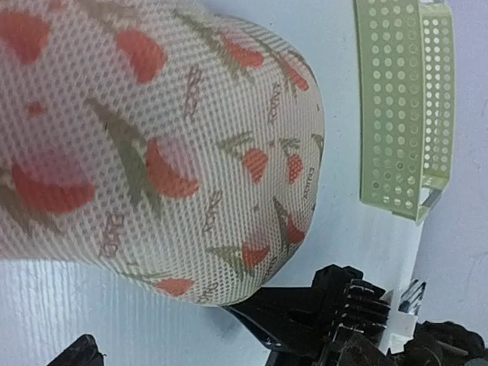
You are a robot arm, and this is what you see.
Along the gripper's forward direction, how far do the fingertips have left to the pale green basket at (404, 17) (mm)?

Roughly 289 mm.

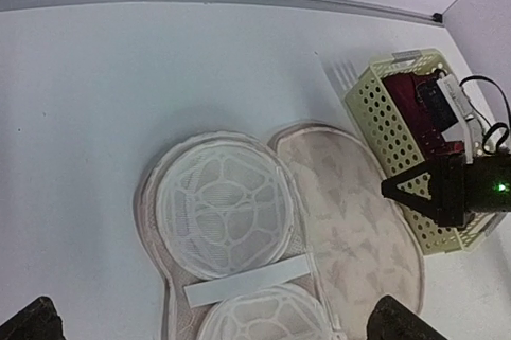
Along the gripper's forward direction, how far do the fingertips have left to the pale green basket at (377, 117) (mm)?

Roughly 371 mm.

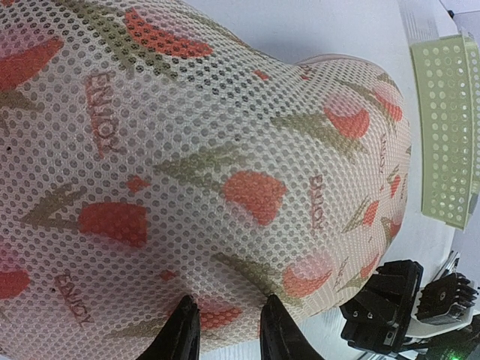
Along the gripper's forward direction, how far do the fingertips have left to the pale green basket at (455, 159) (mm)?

Roughly 183 mm.

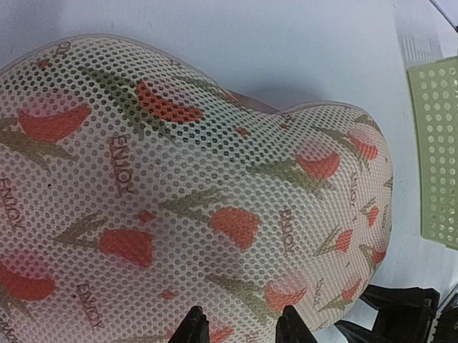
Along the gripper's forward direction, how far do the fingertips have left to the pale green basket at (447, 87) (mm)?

Roughly 230 mm.

